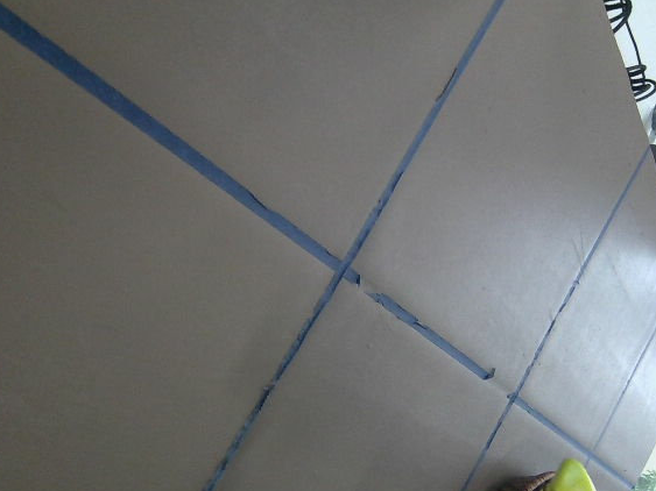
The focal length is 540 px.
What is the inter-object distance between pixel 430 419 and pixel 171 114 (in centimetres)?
42.4

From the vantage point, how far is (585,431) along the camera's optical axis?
909 mm

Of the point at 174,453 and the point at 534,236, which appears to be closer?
the point at 174,453

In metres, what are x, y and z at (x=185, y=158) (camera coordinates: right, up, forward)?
(-0.084, 0.052, 0.322)

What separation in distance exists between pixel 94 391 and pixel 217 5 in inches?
9.39

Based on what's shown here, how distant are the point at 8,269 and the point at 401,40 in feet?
1.003

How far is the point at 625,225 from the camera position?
77.6 centimetres

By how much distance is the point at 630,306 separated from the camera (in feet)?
2.901

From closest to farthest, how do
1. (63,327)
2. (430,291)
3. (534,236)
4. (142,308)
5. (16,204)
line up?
(16,204)
(63,327)
(142,308)
(430,291)
(534,236)

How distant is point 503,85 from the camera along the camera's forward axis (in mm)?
505

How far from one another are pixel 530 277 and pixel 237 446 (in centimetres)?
39.9

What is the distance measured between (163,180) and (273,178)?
0.255ft

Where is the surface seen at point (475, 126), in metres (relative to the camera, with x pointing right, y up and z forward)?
(0.133, 0.108, 0.495)

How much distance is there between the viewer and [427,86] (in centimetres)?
44.0

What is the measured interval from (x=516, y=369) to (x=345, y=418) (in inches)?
11.56

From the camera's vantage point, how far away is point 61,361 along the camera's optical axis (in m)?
0.304

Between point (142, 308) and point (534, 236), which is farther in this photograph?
point (534, 236)

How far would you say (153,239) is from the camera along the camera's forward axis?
0.322 m

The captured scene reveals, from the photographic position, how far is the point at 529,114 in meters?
0.545

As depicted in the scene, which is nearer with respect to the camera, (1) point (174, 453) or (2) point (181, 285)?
(2) point (181, 285)

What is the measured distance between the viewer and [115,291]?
315 millimetres

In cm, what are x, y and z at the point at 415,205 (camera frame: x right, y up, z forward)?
(7.5, 3.5, 46.9)

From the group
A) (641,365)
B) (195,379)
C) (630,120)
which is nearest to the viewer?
(195,379)
